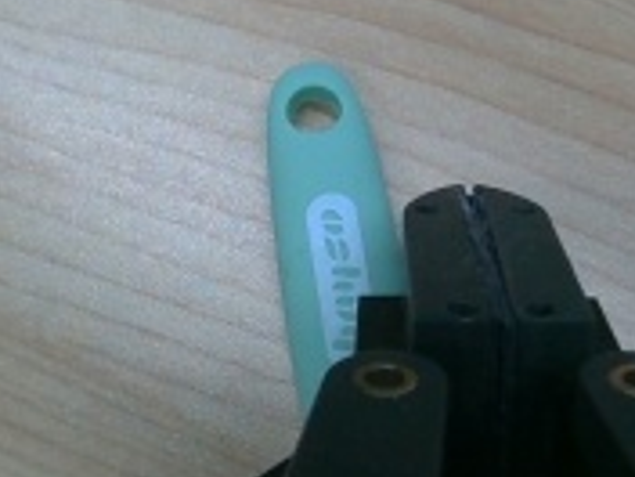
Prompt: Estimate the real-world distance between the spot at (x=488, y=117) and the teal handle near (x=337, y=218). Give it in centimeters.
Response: Roughly 3.1 centimetres.

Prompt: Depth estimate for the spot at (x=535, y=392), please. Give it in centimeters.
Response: Roughly 7.4 centimetres.

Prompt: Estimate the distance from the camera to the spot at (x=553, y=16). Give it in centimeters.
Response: Roughly 12.5 centimetres.

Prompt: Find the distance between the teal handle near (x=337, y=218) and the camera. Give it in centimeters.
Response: Roughly 11.1 centimetres.

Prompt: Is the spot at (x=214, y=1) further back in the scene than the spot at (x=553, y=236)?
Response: Yes.

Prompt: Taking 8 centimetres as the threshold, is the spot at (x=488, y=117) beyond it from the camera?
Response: Yes.

